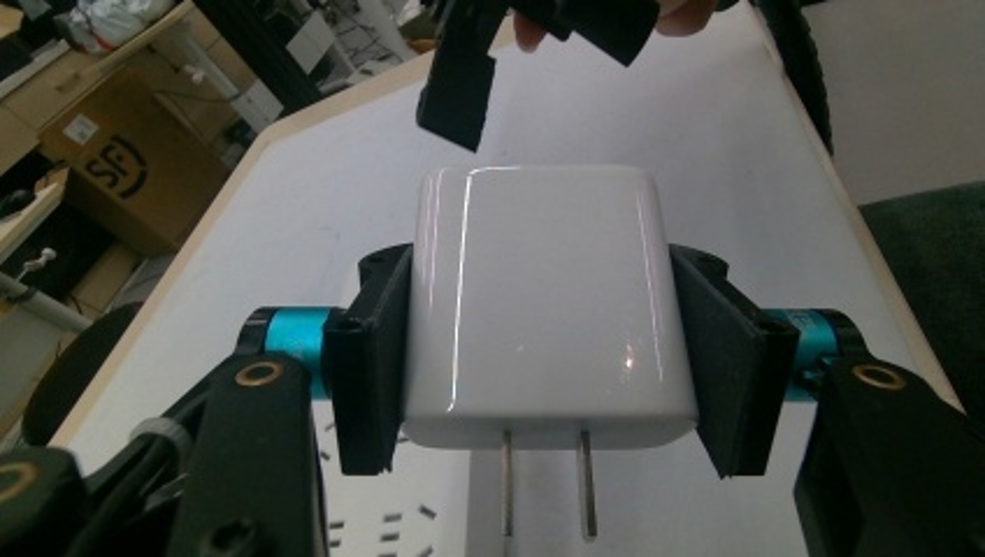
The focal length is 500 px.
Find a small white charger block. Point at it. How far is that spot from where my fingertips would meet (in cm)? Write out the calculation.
Where the fingertips would meet: pixel (538, 306), depth ≈ 11.2 cm
Small white charger block: pixel (549, 353), depth ≈ 8.7 cm
Ahead = object depth - fingertip depth = 8.7 - 11.2 = -2.5 cm
Right of the fingertips ≈ -0.1 cm
Down from the fingertips ≈ 0.7 cm
Distance = sqrt(ahead^2 + right^2 + down^2) = sqrt((-2.5)^2 + (-0.1)^2 + 0.7^2) = 2.6 cm
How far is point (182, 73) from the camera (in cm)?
246.0
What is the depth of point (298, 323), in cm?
8.3
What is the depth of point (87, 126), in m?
2.107
